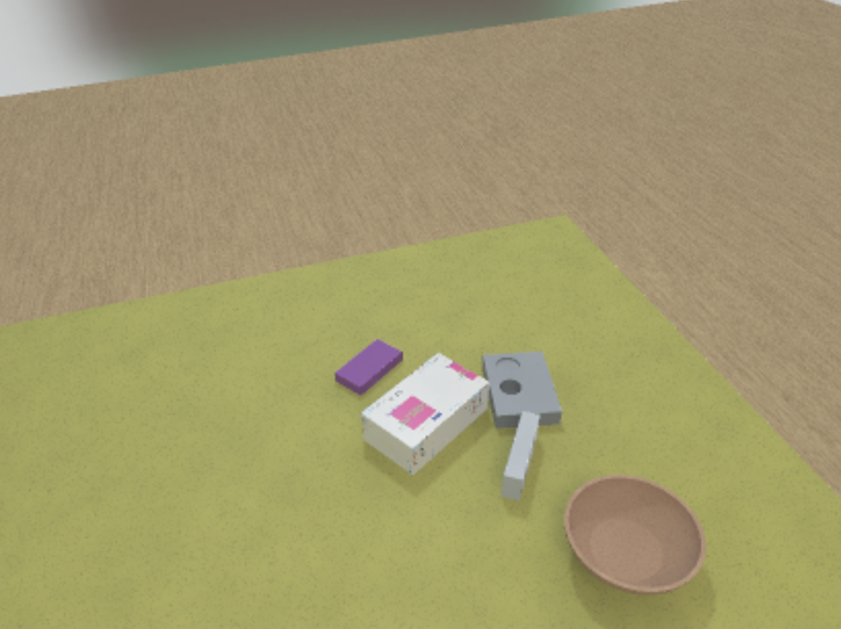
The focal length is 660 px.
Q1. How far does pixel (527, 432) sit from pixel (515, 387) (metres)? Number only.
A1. 0.110

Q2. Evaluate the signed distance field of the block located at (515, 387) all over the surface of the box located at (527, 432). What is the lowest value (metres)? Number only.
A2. 0.009

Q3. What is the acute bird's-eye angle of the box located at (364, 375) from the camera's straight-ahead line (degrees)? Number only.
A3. 38

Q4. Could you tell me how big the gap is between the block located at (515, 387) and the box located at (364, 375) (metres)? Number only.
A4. 0.114

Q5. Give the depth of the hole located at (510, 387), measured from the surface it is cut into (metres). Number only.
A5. 0.018

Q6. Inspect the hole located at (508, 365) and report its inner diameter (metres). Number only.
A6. 0.033

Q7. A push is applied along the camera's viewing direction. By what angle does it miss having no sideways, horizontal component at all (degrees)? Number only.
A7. 51

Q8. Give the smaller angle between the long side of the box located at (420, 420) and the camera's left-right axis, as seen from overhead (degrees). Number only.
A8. 49

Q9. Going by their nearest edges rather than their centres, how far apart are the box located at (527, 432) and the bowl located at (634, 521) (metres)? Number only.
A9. 0.055

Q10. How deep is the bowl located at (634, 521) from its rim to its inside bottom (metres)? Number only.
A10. 0.038

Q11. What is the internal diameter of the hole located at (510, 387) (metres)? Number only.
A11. 0.029

